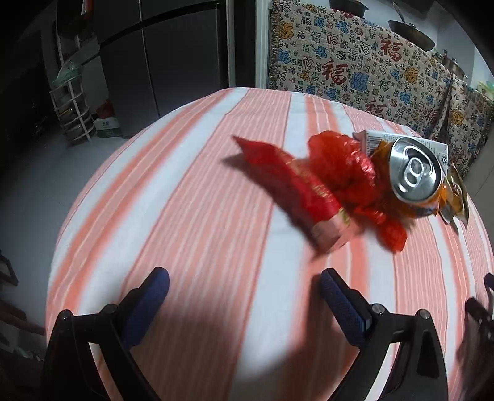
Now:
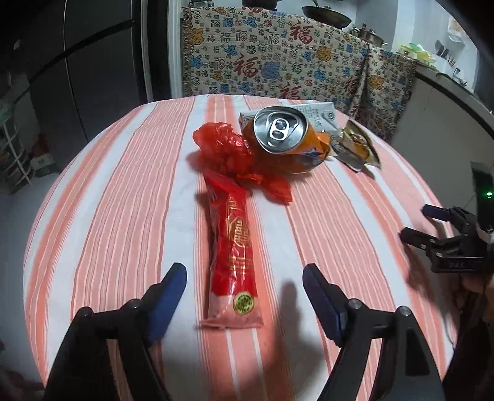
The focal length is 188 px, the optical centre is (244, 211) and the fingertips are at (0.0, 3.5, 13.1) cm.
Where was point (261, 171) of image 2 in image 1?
[384, 210]
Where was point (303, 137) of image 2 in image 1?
[435, 191]
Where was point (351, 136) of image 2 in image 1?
[451, 184]
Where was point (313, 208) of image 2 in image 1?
[414, 262]
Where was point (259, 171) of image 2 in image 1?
[380, 210]
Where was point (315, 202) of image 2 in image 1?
[416, 256]
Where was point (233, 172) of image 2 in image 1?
[352, 201]
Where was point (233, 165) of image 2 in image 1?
[354, 194]
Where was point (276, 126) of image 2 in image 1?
[411, 167]
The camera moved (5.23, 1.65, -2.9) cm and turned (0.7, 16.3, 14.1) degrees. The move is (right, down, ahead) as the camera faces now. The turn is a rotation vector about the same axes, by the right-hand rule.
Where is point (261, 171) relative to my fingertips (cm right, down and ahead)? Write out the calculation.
In image 1: (384, 210)
Lens distortion: too large to triangulate
Depth by eye ≈ 17.6 cm
Right of the camera = (x − centre x) × depth / focal length = (261 − 244) × 17.6 / 188 = 1.6 cm
Down from the camera = (y − centre y) × depth / focal length = (171 − 211) × 17.6 / 188 = -3.7 cm
Offset = (right, down, depth) − fingertips = (1.6, -3.7, 17.6) − (0.0, 3.5, 13.1) = (1.6, -7.2, 4.5) cm
Would the fingertips close on that exact spot? no
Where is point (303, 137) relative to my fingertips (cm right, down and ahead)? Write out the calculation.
In image 1: (435, 191)
Lens distortion: too large to triangulate
Depth by eye ≈ 14.8 cm
Right of the camera ≈ 5.1 cm
Down from the camera ≈ -6.4 cm
Offset = (right, down, depth) − fingertips = (5.1, -6.4, 14.8) − (0.0, 3.5, 13.1) = (5.1, -9.9, 1.7) cm
Would the fingertips close on that exact spot? no
